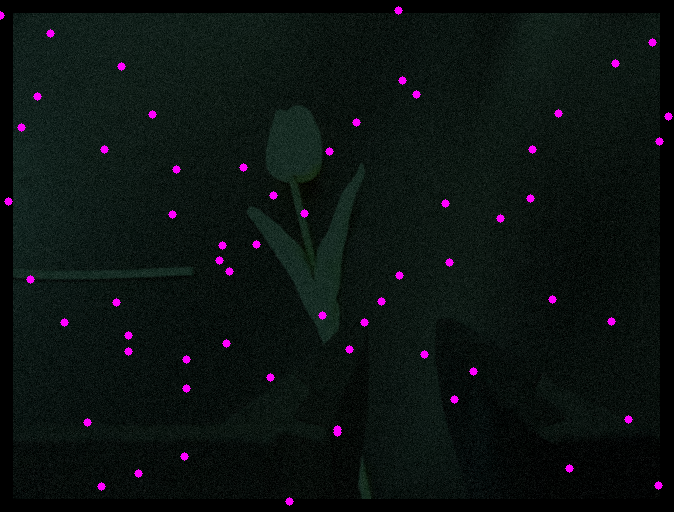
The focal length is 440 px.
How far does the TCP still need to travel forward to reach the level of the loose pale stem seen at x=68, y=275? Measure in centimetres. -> 14.1 cm
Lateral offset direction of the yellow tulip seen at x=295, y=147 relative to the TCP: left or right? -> left
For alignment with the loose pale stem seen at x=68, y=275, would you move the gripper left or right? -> left
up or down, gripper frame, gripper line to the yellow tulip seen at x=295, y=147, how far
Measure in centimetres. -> up: 2.9 cm
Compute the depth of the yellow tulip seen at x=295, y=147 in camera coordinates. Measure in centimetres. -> 26.9 cm
